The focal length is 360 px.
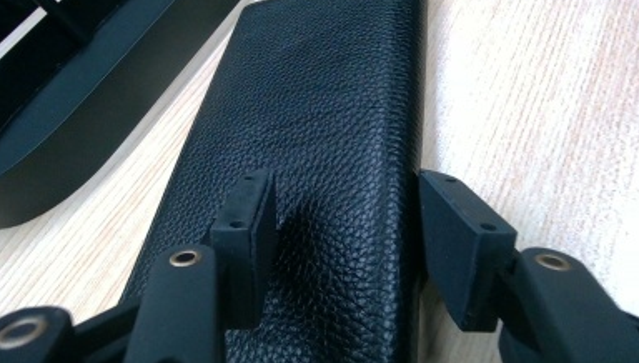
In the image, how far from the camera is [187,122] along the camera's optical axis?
0.188 metres

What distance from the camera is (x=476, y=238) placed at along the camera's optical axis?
0.219ft

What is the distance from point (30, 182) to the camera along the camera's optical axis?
0.586 ft

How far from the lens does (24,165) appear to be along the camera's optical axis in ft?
0.562

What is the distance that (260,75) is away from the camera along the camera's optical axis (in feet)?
0.529

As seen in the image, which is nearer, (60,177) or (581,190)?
(581,190)

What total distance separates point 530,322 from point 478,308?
0.043 feet

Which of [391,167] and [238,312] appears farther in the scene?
[391,167]

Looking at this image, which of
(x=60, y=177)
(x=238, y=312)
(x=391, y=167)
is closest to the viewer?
(x=238, y=312)

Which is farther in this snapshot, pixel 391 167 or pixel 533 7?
pixel 533 7

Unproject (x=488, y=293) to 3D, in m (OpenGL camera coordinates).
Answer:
(0.033, -0.022, -0.071)

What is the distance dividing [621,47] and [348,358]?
0.131m

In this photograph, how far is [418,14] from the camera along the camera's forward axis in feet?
0.486

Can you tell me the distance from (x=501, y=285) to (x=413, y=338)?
2.2 centimetres

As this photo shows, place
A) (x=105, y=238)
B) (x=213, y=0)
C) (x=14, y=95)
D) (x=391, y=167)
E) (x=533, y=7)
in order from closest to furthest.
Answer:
(x=391, y=167)
(x=533, y=7)
(x=105, y=238)
(x=213, y=0)
(x=14, y=95)

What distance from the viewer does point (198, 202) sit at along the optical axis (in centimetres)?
12.4

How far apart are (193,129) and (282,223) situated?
8.3cm

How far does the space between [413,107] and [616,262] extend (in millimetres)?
65

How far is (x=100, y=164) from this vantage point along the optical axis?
0.196 meters

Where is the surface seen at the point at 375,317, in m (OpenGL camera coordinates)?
(0.012, -0.029, -0.078)

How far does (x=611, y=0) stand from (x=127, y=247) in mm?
213

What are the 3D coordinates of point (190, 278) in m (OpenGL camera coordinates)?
(-0.022, -0.016, -0.061)

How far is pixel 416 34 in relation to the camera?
0.448 feet
